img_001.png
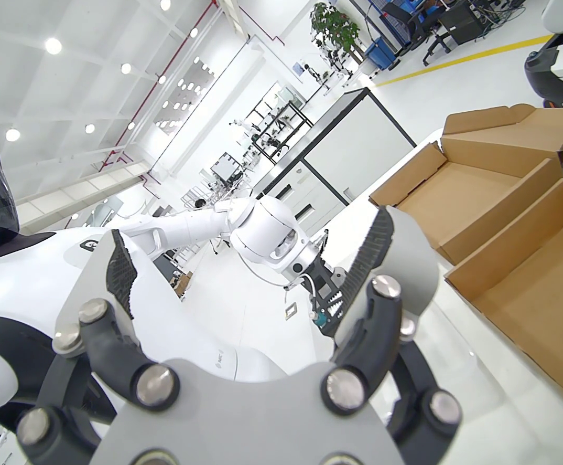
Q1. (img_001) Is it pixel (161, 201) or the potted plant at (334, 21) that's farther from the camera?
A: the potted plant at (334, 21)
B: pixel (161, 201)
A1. B: pixel (161, 201)

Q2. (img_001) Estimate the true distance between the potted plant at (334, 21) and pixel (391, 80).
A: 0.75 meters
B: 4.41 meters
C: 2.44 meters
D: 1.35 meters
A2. D: 1.35 meters

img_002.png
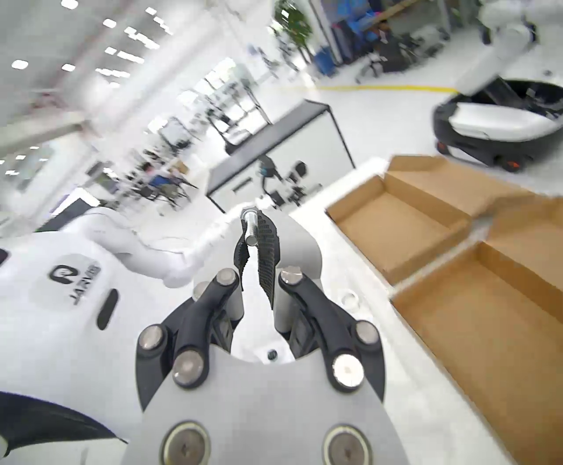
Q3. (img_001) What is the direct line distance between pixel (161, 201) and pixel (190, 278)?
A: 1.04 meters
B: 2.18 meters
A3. B: 2.18 meters

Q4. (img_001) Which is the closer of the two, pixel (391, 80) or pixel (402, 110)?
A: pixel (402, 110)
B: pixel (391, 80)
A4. A: pixel (402, 110)

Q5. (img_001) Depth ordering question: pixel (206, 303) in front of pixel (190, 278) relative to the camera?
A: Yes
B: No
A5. A: Yes

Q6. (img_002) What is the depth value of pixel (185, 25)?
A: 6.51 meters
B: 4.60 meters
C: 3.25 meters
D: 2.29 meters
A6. B: 4.60 meters

